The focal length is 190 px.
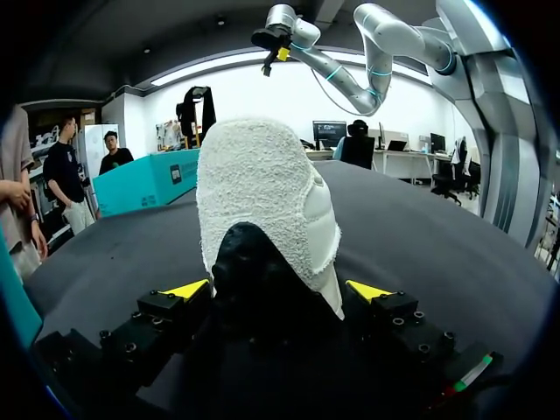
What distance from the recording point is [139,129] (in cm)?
264.4

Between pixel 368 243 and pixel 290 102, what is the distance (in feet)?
10.732

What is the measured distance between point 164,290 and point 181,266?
3.9 centimetres

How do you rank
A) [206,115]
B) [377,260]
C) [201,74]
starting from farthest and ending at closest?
[201,74] > [206,115] > [377,260]

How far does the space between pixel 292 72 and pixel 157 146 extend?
2970mm

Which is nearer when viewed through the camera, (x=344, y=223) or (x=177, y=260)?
(x=177, y=260)

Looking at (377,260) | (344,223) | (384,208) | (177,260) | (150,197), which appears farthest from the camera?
(150,197)

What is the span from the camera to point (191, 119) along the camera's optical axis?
2026 mm

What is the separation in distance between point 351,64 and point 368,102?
328.7cm

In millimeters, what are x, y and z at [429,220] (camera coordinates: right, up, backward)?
(221, -10, -205)

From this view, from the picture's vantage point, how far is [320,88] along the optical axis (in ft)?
8.831

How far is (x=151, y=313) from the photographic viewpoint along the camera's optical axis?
0.185 ft

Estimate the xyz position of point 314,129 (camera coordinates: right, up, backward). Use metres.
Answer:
(0.615, 1.460, -2.891)

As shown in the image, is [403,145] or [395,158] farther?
[395,158]

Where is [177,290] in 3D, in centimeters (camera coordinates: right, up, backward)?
(-5.2, -4.0, -7.9)

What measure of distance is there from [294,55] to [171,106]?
11.096ft

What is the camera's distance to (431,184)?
2.887m

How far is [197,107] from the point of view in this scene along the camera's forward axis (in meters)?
2.297

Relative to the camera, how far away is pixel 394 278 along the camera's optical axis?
125 mm

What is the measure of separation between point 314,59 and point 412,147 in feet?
12.315

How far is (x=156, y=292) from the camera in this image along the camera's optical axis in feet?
0.223

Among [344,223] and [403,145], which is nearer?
[344,223]

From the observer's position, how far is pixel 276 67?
8.349 ft
